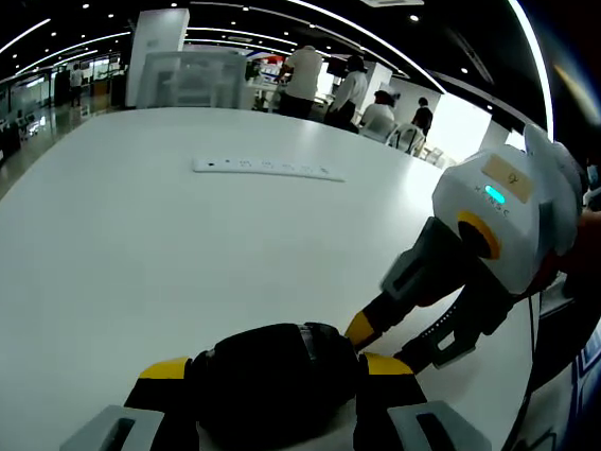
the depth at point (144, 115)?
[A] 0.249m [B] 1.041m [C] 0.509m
[C] 0.509m
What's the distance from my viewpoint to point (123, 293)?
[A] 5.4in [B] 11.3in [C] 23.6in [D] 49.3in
[A] 5.4in
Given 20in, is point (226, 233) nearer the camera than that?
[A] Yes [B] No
[A] Yes
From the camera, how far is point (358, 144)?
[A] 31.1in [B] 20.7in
[A] 31.1in
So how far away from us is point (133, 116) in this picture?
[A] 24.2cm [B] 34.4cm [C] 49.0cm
[C] 49.0cm
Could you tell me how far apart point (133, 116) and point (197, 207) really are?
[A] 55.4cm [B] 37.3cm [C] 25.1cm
[A] 55.4cm
